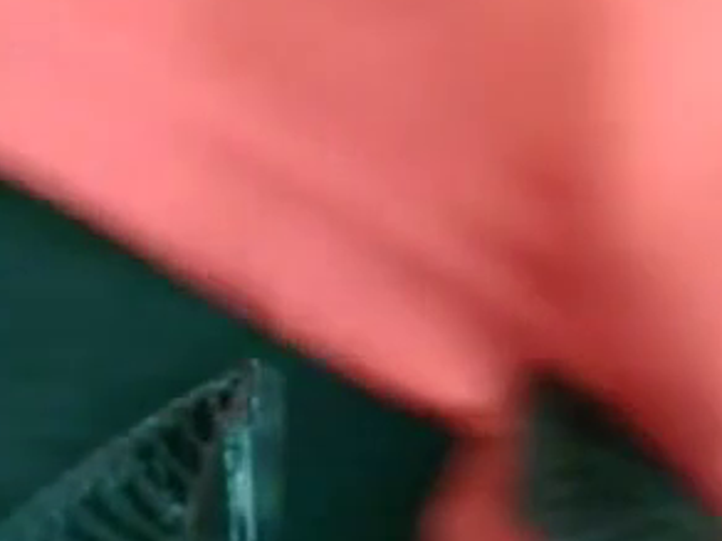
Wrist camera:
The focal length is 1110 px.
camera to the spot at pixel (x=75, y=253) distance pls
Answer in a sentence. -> The picture puts the spot at pixel (x=75, y=253) at a depth of 12.3 cm.
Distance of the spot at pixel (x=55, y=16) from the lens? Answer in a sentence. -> Measured from the camera, the spot at pixel (x=55, y=16) is 12.1 cm away.
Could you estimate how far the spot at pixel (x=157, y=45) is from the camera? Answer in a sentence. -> The camera sees the spot at pixel (x=157, y=45) at a depth of 12.2 cm.
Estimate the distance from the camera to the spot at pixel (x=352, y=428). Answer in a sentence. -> From the lens, the spot at pixel (x=352, y=428) is about 12.8 cm away.
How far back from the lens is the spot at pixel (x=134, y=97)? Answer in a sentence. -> The spot at pixel (x=134, y=97) has a depth from the camera of 12.2 cm.
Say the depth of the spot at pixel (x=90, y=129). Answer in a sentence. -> Looking through the camera, the spot at pixel (x=90, y=129) is about 12.2 cm away.
